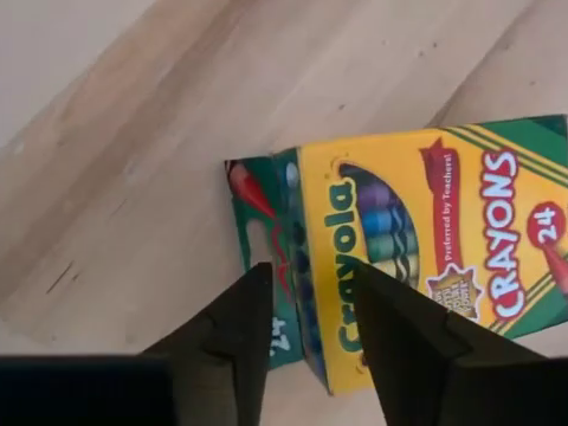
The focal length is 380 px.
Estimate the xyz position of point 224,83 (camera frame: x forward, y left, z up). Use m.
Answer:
(0.119, 0.019, 0.040)

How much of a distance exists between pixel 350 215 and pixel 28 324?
0.095m

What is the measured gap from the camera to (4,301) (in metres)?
0.104

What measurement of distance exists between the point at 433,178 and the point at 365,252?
0.092ft

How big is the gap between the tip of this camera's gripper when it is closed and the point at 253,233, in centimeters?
2.5

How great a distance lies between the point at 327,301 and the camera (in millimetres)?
101

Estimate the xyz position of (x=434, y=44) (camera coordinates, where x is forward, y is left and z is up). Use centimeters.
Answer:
(14.2, -5.6, 6.2)

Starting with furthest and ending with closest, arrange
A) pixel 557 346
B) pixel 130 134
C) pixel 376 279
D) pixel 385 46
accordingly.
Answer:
pixel 557 346 > pixel 385 46 > pixel 130 134 > pixel 376 279

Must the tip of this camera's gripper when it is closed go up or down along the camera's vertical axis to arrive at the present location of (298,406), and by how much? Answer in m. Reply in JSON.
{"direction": "down", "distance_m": 0.048}

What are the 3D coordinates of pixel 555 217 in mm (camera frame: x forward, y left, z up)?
(119, -84, -1)

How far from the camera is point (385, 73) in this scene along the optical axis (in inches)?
5.37

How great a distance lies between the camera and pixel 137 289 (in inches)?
4.53

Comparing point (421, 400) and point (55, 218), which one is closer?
point (421, 400)

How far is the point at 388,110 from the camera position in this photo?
138 millimetres

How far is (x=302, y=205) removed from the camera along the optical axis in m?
0.098

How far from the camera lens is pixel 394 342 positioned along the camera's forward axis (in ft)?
0.250

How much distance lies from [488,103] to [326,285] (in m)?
0.106

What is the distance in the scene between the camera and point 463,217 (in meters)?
0.109

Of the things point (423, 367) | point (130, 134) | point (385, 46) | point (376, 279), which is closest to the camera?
point (423, 367)

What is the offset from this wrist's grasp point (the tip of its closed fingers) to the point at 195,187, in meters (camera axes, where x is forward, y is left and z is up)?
(0.009, 0.036, 0.028)

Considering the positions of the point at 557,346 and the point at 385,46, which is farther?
the point at 557,346

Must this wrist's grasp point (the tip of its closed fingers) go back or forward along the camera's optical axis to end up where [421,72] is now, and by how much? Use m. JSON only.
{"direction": "forward", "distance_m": 0.032}

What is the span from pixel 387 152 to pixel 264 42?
0.181ft

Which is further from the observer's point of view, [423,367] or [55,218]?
[55,218]

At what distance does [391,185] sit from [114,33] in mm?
89

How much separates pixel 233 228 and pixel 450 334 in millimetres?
75

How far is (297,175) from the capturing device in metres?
0.098
